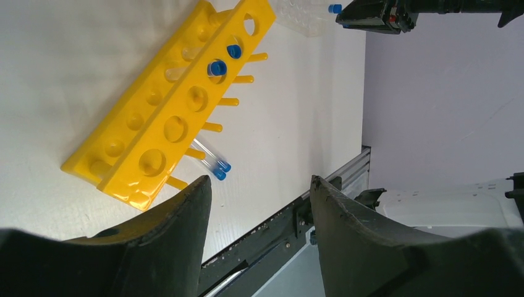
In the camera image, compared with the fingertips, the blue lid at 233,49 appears higher.
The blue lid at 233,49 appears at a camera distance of 9.5 inches.
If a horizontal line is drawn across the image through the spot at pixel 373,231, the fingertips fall above it.
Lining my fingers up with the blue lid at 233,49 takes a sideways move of 1.0 inches left.
